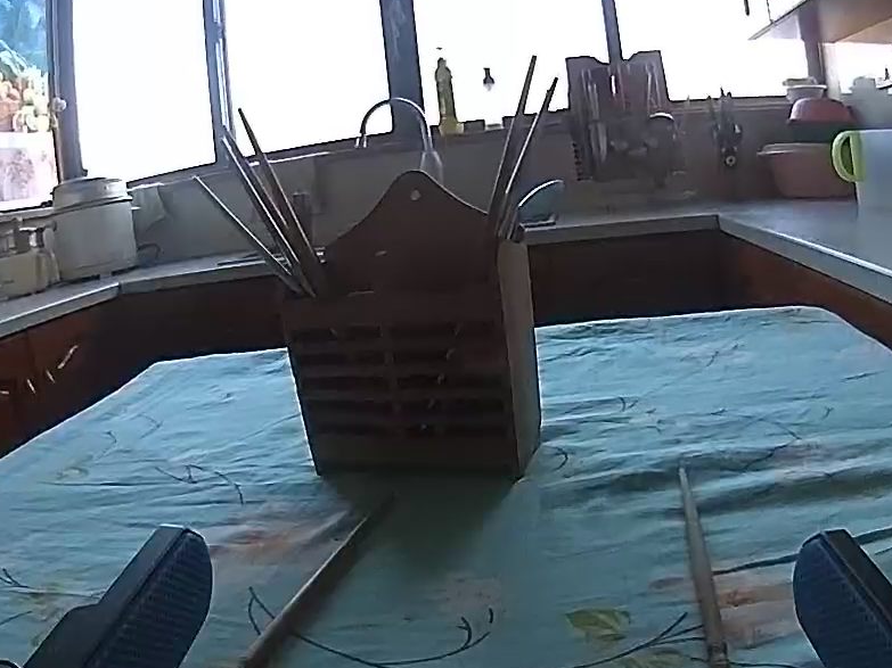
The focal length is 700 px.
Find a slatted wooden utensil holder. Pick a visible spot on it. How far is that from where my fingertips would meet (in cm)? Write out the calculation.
Where the fingertips would meet: at (504, 521), depth: about 12.9 cm
Slatted wooden utensil holder: at (416, 371), depth: about 41.2 cm
Ahead = object depth - fingertip depth = 41.2 - 12.9 = 28.3 cm
Right of the fingertips: about -4.9 cm
Down from the fingertips: about -1.1 cm
Distance = sqrt(ahead^2 + right^2 + down^2) = sqrt(28.3^2 + (-4.9)^2 + (-1.1)^2) = 28.7 cm
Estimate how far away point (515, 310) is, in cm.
40.9
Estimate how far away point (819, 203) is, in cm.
144.8
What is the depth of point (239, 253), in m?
1.959
